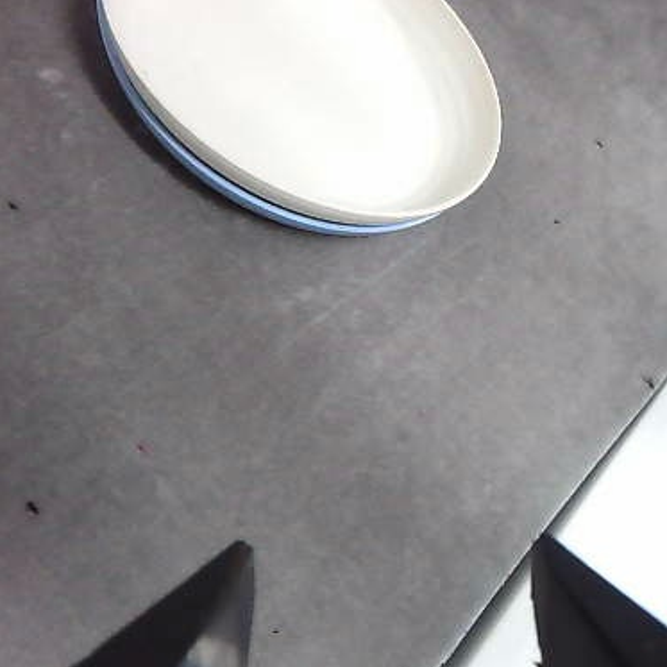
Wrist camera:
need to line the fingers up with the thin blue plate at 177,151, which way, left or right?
left
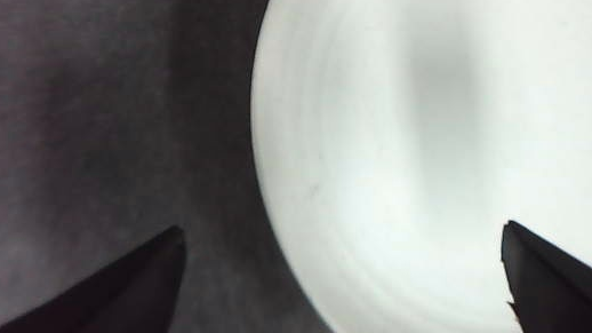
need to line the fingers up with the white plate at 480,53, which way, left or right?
right
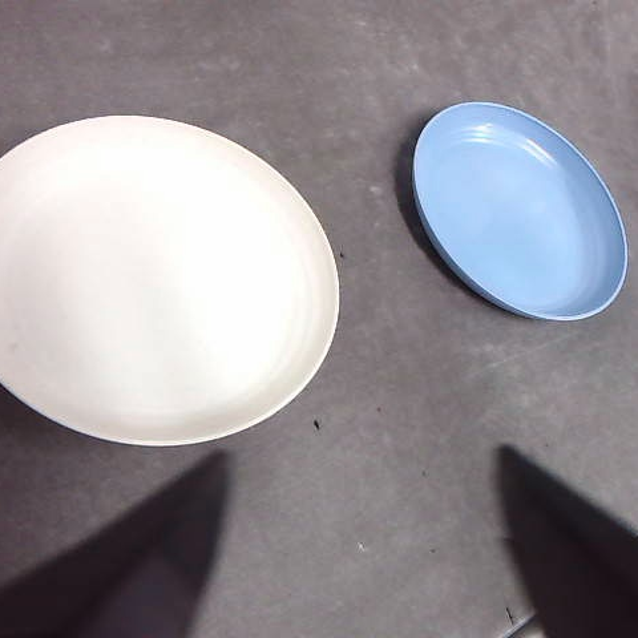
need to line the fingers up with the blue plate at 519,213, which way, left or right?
right
